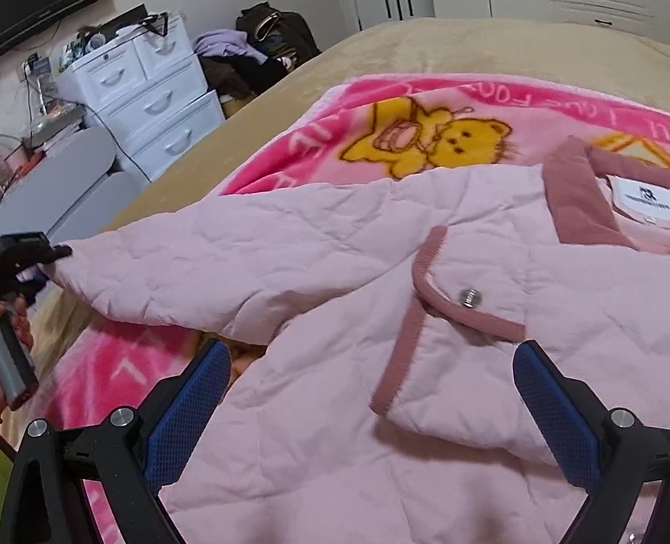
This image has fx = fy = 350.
How much distance separates the camera from the tan plush cover at (420, 43) in cm? Return JSON.
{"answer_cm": 85.5}

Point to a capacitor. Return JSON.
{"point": null}

Compute the norm of the vector from the surface at (278, 1) to the surface at (126, 77). In cm, please. Return JSON.
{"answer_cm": 158.3}

Compute the depth of the surface at (572, 341) in camera coordinates. In cm, please. Return JSON.
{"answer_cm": 16.0}

i need the depth for the dusty-rose collar
In cm, please. Return JSON.
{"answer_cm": 24.6}

